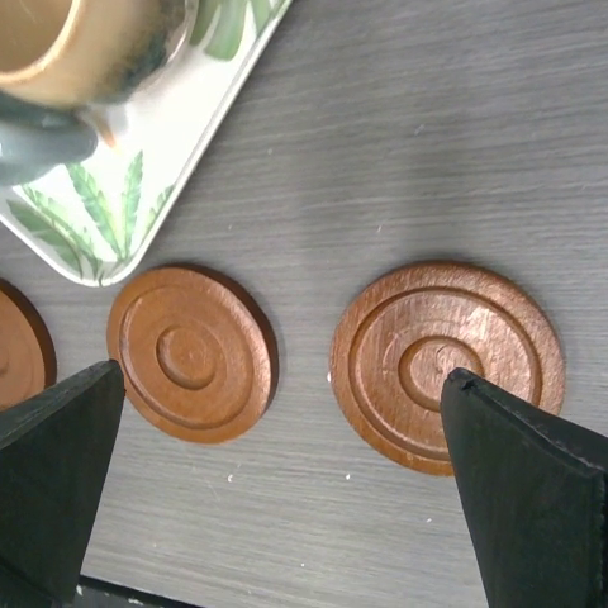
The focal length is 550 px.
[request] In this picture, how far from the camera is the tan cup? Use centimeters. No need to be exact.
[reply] 19 cm
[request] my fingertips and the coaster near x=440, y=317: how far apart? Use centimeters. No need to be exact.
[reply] 13 cm
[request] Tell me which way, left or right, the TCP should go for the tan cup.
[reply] left
